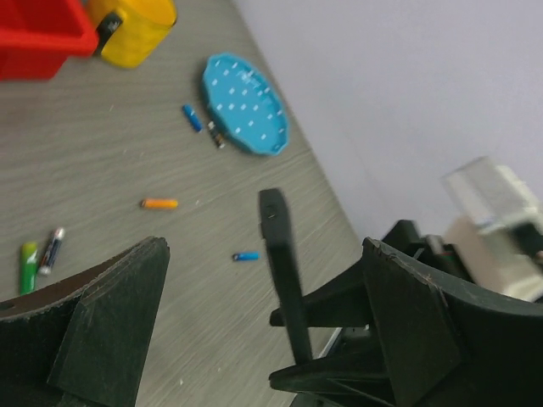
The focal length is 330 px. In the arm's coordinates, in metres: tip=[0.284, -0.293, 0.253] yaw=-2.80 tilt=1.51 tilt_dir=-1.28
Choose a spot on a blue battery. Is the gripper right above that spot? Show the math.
Blue battery: at (189, 112)
Where the gripper would land: (264, 246)
Gap right in the picture ≈ 0.049 m (measured parallel to the ground, though from here the point appears left of the landing spot)
Gap up in the picture ≈ 0.315 m
Picture right, in the arm's axes = (cos(yaw), sin(yaw)) = (cos(-2.80), sin(-2.80)) = (-0.942, -0.335)
Picture up, in the arm's axes = (-sin(yaw), cos(yaw)) = (0.335, -0.942)
Move = gap right × picture right + gap up × picture up = 0.049 × (-0.942, -0.335) + 0.315 × (0.335, -0.942) = (0.059, -0.313) m
Target = tip + move = (0.284, -0.293) + (0.059, -0.313) = (0.343, -0.606) m
Length of the move = √(0.059² + (-0.313)²) = 0.319 m
Lined up (within 0.02 m)? 0.319 ≥ 0.02, so no
